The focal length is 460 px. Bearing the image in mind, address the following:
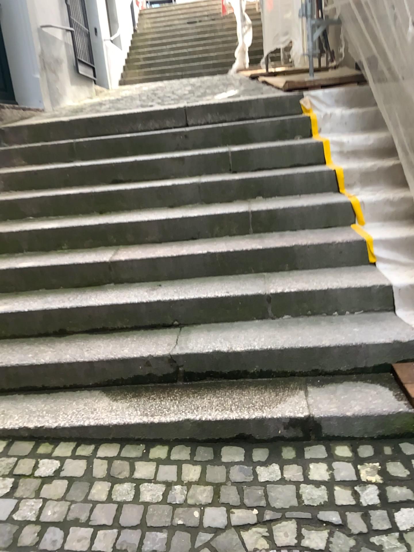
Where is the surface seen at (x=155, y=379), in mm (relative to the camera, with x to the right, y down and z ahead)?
(-251, 542, 2285)

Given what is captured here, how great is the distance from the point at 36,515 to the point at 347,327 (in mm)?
1569

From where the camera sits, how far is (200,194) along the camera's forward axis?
3.21 m

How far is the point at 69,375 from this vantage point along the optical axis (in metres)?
2.32

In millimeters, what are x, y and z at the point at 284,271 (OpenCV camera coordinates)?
(449, 10, 2639)

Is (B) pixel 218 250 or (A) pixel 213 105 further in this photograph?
(A) pixel 213 105

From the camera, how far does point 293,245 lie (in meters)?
2.72

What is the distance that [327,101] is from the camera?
3652 mm

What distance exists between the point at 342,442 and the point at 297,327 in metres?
0.61

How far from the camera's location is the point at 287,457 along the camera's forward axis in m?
1.89

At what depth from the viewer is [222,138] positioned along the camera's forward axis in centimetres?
369

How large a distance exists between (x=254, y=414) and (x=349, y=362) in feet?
1.74

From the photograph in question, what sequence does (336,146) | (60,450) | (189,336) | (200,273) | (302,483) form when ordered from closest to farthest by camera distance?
(302,483) < (60,450) < (189,336) < (200,273) < (336,146)

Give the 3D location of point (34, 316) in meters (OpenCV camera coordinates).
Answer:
(-0.97, 0.27, 2.61)

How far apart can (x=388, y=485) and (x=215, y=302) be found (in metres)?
1.17

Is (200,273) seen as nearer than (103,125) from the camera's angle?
Yes

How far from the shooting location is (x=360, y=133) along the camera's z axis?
3377 mm

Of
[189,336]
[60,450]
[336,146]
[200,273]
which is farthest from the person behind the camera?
[336,146]

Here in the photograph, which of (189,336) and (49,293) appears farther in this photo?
(49,293)

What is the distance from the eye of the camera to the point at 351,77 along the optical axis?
12.1 ft

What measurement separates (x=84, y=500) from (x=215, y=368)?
0.82 metres

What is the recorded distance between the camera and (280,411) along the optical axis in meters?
2.00

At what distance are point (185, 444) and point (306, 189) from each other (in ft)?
6.00
